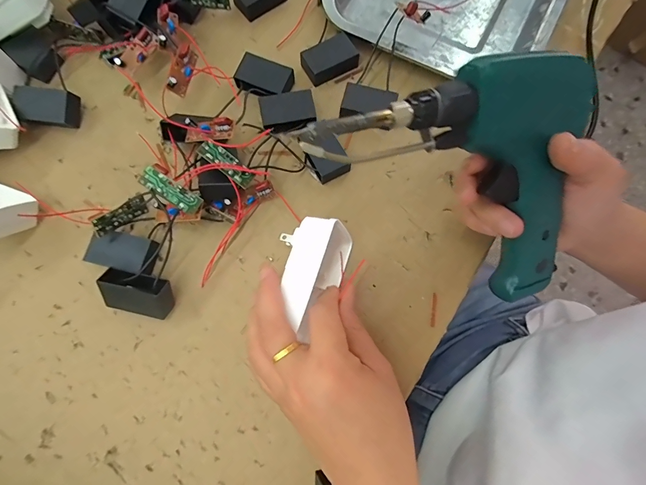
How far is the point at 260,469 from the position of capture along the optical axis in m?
0.237

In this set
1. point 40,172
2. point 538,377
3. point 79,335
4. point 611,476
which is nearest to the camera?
point 611,476

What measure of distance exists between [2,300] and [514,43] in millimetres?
512

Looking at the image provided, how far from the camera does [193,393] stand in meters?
0.248

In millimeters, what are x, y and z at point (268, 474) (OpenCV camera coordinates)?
(-39, 167, 237)

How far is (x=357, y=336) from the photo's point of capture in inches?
8.40

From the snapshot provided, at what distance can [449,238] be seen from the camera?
0.279 metres

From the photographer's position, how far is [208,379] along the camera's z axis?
0.824 feet

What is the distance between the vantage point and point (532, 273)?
0.799 ft

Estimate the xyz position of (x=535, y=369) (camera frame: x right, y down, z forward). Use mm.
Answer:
(152, 91, 236)

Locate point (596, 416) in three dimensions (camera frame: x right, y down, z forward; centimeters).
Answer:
(15.2, 9.7, 18.3)

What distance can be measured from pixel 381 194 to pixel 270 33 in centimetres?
20.0

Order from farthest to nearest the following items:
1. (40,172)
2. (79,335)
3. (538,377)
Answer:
(40,172) → (79,335) → (538,377)

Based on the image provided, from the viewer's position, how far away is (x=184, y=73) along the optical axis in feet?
0.909

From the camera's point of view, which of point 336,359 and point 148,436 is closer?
point 336,359

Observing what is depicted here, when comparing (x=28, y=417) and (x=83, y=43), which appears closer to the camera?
(x=28, y=417)

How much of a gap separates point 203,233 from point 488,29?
1.120 ft

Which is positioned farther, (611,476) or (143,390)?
(143,390)

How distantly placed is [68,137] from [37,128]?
29 millimetres

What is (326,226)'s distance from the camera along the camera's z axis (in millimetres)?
227

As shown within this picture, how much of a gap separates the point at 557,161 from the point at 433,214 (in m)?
0.103

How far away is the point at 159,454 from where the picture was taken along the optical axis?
0.238 metres

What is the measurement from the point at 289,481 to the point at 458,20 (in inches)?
17.12
